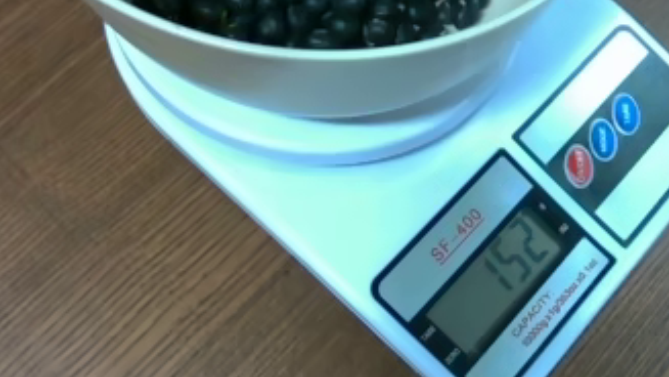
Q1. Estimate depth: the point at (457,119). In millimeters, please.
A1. 221

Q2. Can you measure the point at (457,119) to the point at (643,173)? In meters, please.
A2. 0.072

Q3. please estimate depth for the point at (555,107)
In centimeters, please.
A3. 23.1

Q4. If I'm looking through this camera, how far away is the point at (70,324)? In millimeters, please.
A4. 230

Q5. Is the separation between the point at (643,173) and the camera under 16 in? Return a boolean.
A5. true

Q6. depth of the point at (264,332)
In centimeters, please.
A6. 22.8

